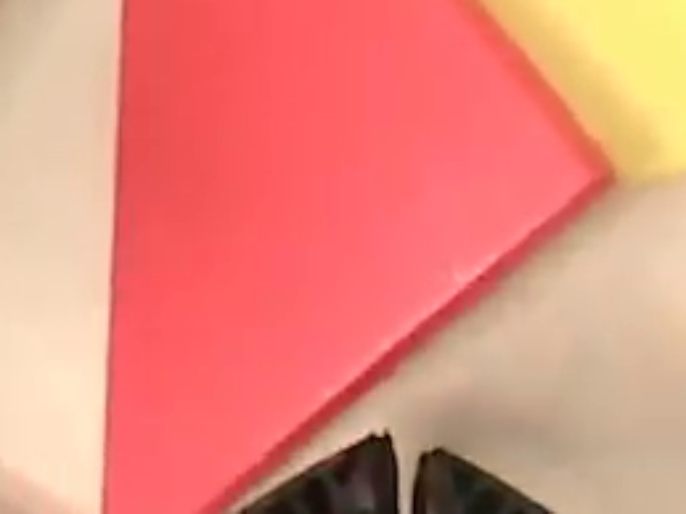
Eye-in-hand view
**Question:** How far off is the red triangle located at (x=287, y=157) from whoever took this picture in centimetres? Round it. Just the number.
**Answer:** 12

**Question:** Can you measure pixel (x=186, y=353) to the red triangle located at (x=287, y=157) in centimetres? Round it. Just the number.
**Answer:** 2

**Question:** Tell me the distance from the camera to pixel (x=584, y=268). I need it in centimetres. Round it. Just the number.
**Answer:** 13

**Question:** Could you estimate how far pixel (x=388, y=409) is from the camera in centimetres? Round it. Just the number.
**Answer:** 13

**Question:** depth from camera for pixel (x=186, y=353)
I need it in centimetres. Round it. Just the number.
**Answer:** 13

